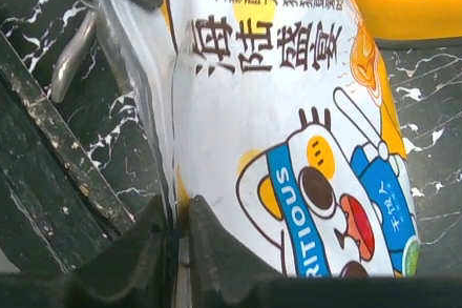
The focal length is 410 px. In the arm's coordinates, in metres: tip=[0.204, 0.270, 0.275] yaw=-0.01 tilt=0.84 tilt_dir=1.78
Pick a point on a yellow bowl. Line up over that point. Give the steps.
Yellow bowl: at (460, 6)
Where the gripper would land: (243, 157)
Error right in the image ~ 0.172 m
Error up in the image ~ 0.124 m
Image right, in the arm's axes = (cos(yaw), sin(yaw)) = (cos(-0.01), sin(-0.01)) = (1.000, -0.010)
Image up, in the arm's axes = (-sin(yaw), cos(yaw)) = (0.010, 1.000)
Move = error right * image right + error up * image up = 0.172 * (1.000, -0.010) + 0.124 * (0.010, 1.000) = (0.173, 0.122) m
Target = tip + move = (0.204, 0.270) + (0.173, 0.122) = (0.377, 0.392) m
Length of the move = sqrt(0.173**2 + 0.122**2) = 0.212 m
Lined up already (within 0.02 m)? 0.212 >= 0.02, so no
